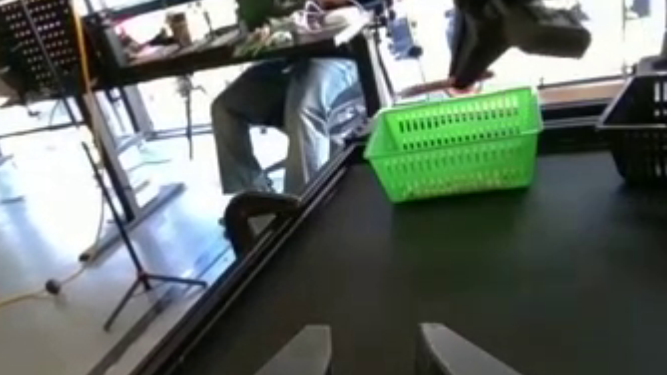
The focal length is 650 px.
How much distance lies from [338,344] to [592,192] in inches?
10.16

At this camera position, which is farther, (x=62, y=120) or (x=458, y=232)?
(x=62, y=120)

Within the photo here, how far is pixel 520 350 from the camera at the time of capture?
384 mm

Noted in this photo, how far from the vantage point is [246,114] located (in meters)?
2.352

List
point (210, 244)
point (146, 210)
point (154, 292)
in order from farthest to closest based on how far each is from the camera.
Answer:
1. point (146, 210)
2. point (210, 244)
3. point (154, 292)

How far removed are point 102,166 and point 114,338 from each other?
0.988 m

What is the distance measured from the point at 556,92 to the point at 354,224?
30.1 cm

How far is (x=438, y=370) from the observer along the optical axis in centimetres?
8.6

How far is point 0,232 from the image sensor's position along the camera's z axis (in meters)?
3.387

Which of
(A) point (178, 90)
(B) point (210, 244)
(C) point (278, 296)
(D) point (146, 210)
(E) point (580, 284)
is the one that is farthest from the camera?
(A) point (178, 90)

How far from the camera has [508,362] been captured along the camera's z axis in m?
0.378

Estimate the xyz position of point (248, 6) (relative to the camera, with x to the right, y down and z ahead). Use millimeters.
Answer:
(-278, -577, 2126)

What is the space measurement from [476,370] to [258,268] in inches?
18.51

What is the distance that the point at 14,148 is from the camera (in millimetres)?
3921

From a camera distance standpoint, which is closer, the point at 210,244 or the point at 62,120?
the point at 210,244

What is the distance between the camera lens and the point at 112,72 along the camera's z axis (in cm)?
226.5

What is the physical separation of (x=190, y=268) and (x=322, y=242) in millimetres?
2004

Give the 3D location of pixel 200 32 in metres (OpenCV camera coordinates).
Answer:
(-0.493, -0.565, 2.413)

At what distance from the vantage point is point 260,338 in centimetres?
45.7

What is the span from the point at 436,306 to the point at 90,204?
328.0 centimetres

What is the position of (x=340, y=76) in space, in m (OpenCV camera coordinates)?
(0.018, -0.363, 2.194)

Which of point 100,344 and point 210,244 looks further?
point 210,244

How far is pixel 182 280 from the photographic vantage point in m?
2.400
